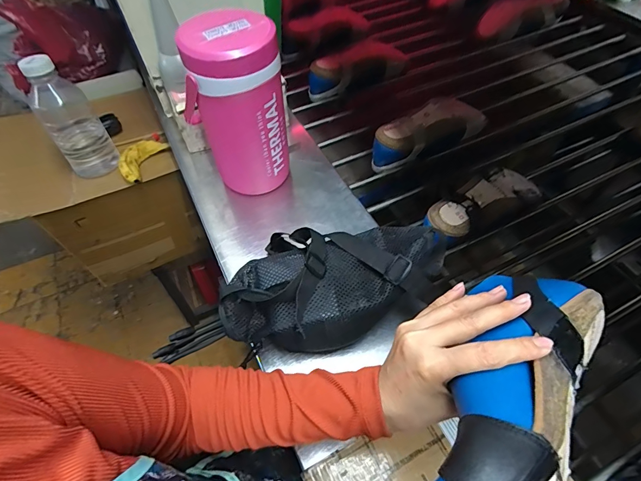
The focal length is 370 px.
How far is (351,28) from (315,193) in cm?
59.2

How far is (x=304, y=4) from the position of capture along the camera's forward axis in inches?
41.19

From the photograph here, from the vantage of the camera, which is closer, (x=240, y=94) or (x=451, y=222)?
(x=240, y=94)

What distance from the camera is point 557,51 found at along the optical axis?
943 millimetres

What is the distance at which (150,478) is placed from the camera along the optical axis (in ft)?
0.71

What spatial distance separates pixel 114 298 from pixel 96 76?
819mm

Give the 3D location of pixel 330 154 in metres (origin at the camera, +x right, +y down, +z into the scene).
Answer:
(0.020, -0.178, 0.762)

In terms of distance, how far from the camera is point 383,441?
0.38m

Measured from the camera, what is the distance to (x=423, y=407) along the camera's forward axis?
273 mm

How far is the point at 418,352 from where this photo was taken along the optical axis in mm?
265

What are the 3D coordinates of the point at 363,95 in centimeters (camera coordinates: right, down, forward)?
(10.0, -33.6, 85.3)

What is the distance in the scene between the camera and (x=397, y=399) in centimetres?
28.0

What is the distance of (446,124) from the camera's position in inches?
26.51

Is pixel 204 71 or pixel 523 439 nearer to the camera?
pixel 523 439

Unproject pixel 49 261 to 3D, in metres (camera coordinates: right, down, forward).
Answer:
(-1.108, 0.085, 1.499)

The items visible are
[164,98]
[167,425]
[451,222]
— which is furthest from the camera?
[164,98]

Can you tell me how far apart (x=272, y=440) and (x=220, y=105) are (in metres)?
0.38

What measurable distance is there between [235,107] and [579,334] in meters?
0.42

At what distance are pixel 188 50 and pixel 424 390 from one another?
0.42 m

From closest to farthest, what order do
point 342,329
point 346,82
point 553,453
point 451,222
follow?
1. point 553,453
2. point 342,329
3. point 451,222
4. point 346,82

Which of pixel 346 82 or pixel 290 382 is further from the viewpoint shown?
pixel 346 82

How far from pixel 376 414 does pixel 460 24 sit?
126.3cm

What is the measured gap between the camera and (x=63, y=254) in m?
1.50
